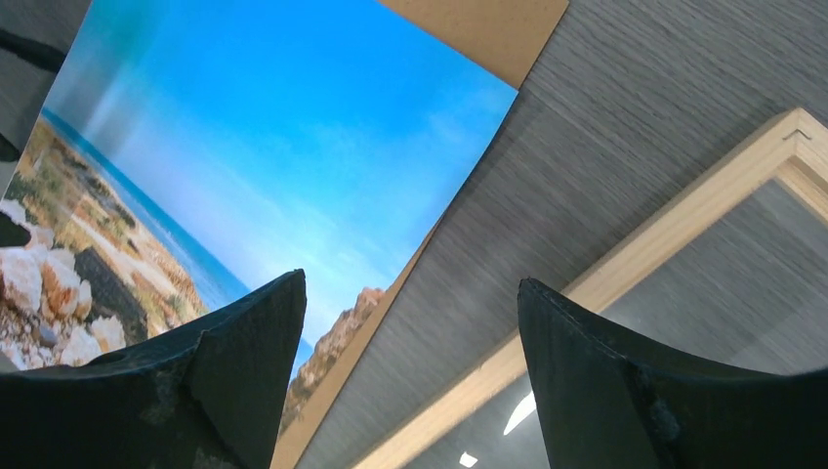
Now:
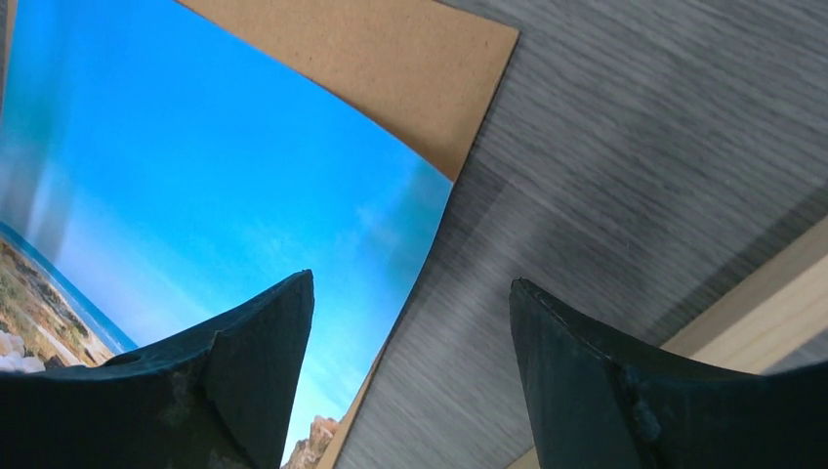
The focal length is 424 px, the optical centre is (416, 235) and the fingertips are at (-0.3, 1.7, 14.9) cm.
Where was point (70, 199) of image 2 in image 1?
[143, 101]
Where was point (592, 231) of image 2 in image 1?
[603, 142]
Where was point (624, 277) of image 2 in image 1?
[622, 175]
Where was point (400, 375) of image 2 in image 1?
[445, 253]
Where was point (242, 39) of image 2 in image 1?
out of view
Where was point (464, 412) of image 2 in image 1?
[493, 281]
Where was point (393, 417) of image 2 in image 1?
[433, 288]
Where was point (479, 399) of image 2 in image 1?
[509, 270]
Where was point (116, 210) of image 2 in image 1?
[192, 111]
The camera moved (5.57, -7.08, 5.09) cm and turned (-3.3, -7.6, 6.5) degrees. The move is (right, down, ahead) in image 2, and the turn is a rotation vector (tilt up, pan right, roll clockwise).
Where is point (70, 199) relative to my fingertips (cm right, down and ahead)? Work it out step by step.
Match in image 1: (143, 101)
Lens distortion: small
Without the rotation = (143, 101) rotated by (3.3, 7.6, -6.5) degrees = (199, 112)
Disparity in x = 199 - 70 = 129 px
Pixels from centre = 199 - 416 = -217 px
Depth = (focal length · move right - pixels from centre · move ahead) / disparity = (424 · 5.57 - (-217) · 5.09) / 129 = (2361.68 - (-1104.53)) / 129 = 3466.21 / 129 = 26.9 cm
Right of the camera ≈ -22.3 cm
Down from the camera ≈ -2.3 cm
From the fingertips = (right, down, depth) - fingertips = (-22.3, -2.3, 26.9) - (-0.3, 1.7, 14.9) = (-22.0, -4.0, 12.0) cm
Between the fingers? no
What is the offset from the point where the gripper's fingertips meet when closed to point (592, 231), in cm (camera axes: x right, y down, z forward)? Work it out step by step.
Match in image 1: (603, 142)
Lens distortion: small
Without the rotation = (603, 142) rotated by (3.3, 7.6, -6.5) degrees = (664, 83)
Disparity in y = 83 - 231 = -148 px
Pixels from centre = 83 - 235 = -152 px
Depth = (focal length · move down - pixels from centre · move ahead) / disparity = (424 · (-7.08) - (-152) · 5.09) / (-148) = (-3001.92 - (-773.68)) / (-148) = -2228.24 / (-148) = 15.1 cm
Right of the camera = (x - centre x) · depth / focal length = (592 - 416) · 15.1 / 424 = 6.3 cm
Down from the camera = (y - centre y) · depth / focal length = (231 - 235) · 15.1 / 424 = -0.1 cm
From the fingertips = (right, down, depth) - fingertips = (6.3, -0.1, 15.1) - (-0.3, 1.7, 14.9) = (6.6, -1.8, 0.2) cm
Between the fingers? no
